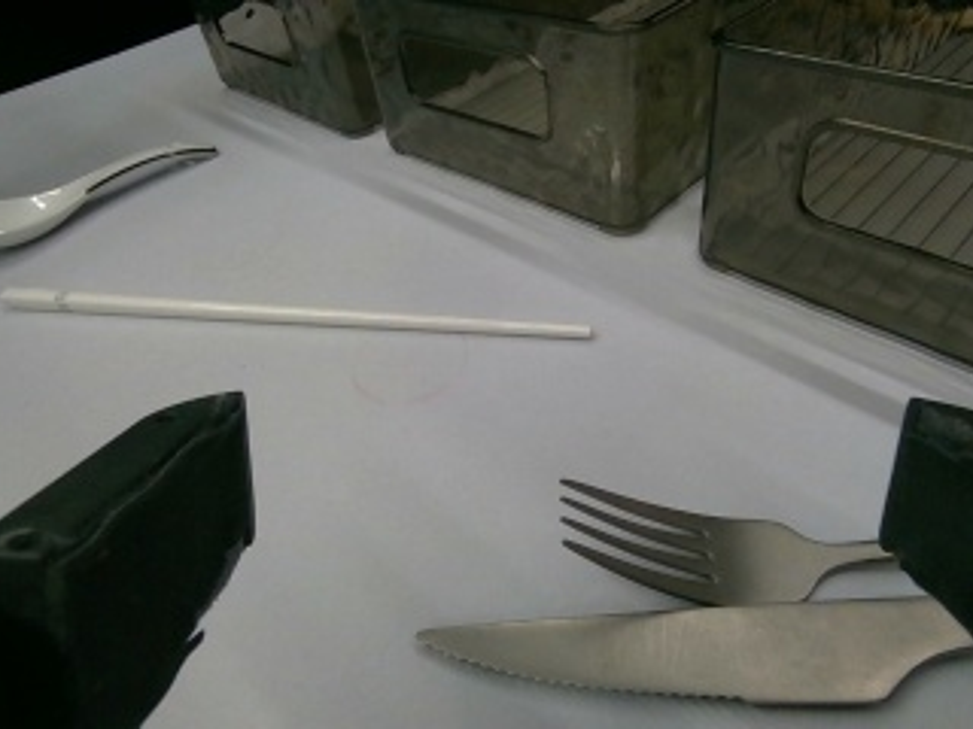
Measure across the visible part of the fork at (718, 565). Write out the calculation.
True span ≈ 2.0 cm
Edge pixels: (711, 602), (728, 521)
Apparent span = √((728 − 711)² + (602 − 521)²) = 83 px
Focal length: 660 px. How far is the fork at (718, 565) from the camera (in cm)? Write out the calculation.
Depth = focal length × true span / apparent span = 660 × 2.0 / 83 = 15.9 cm
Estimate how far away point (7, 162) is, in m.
0.388
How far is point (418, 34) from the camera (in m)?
0.263
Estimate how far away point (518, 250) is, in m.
0.254
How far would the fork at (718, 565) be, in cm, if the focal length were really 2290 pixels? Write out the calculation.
Depth = focal length × true span / apparent span = 2290 × 2.0 / 83 = 55.2 cm
